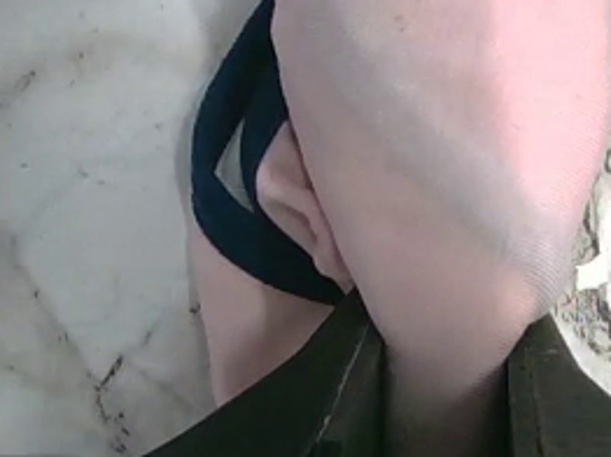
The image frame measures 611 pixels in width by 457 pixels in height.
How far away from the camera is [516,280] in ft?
0.361

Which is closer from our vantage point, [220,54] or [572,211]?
[572,211]

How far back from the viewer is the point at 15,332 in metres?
0.143

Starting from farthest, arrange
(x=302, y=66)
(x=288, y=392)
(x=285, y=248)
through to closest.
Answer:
(x=285, y=248) → (x=302, y=66) → (x=288, y=392)

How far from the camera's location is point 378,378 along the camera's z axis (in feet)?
0.337

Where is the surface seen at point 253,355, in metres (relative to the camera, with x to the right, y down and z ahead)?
(-0.008, 0.019, 0.145)

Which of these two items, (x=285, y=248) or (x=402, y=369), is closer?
(x=402, y=369)

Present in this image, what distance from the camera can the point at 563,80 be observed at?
0.111 metres

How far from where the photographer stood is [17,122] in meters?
0.139

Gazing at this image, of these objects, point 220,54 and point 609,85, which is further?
point 220,54

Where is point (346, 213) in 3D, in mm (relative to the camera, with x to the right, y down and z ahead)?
(5, -2, 119)

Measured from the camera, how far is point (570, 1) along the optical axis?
0.111m

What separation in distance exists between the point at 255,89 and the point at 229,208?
0.061 ft

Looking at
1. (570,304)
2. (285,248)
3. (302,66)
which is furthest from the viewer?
(570,304)

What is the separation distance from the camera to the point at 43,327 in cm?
14.4

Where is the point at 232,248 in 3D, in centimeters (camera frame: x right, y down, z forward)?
(-1.1, 0.3, 14.3)

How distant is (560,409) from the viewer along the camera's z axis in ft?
0.297

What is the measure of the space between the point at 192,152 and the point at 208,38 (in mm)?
18

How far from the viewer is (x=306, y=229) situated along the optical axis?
13.5cm

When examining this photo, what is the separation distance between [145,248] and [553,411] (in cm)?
7.5

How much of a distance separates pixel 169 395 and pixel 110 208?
3.1 centimetres

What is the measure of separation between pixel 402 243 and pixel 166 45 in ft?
0.169
